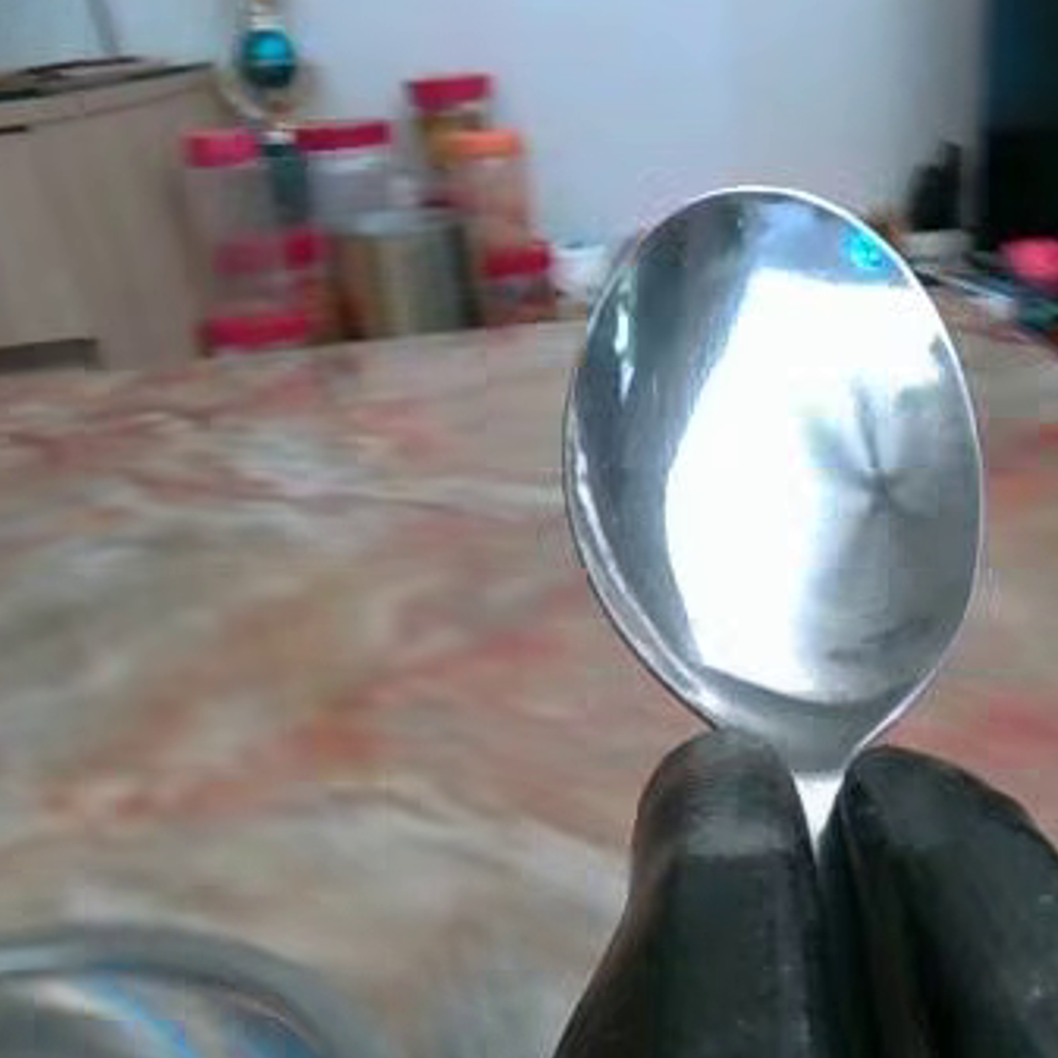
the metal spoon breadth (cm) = 5
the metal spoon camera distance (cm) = 12
